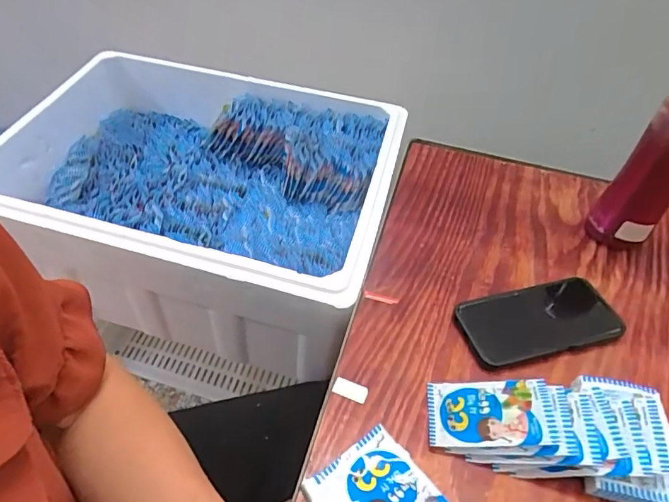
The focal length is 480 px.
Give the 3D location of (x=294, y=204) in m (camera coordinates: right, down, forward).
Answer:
(-0.070, -0.080, 0.809)

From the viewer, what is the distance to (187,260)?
552mm

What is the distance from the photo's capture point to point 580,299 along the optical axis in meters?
0.725

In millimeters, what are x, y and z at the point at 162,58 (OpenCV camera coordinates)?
(-306, -342, 826)

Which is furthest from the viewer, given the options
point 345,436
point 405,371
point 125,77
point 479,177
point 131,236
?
point 125,77

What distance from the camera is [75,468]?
307 mm

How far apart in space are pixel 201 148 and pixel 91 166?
192 mm

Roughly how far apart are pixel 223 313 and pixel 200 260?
0.089 m

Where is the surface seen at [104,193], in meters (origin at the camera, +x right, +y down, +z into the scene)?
(-0.383, -0.095, 0.762)

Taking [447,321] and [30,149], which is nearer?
[447,321]

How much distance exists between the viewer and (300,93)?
0.802 meters

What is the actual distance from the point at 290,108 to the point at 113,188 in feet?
1.089

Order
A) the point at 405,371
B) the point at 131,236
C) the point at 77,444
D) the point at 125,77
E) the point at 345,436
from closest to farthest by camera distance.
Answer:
the point at 77,444
the point at 345,436
the point at 405,371
the point at 131,236
the point at 125,77

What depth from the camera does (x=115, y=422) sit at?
1.048 ft

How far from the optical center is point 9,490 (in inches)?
7.96

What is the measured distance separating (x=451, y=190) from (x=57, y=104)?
672 mm

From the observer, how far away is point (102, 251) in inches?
22.46

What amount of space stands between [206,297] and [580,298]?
53.5 centimetres

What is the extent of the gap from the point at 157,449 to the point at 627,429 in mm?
377

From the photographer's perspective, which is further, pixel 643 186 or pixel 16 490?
pixel 643 186

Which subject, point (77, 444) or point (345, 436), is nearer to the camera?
point (77, 444)

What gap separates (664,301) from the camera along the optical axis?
1.887 ft

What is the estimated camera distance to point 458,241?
2.029 ft
